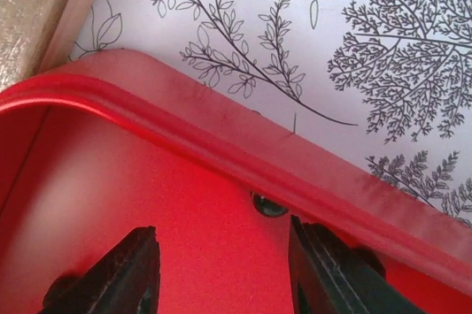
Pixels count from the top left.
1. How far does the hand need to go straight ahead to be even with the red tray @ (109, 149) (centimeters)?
3.6 cm
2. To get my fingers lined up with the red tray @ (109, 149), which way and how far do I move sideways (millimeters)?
left 41 mm
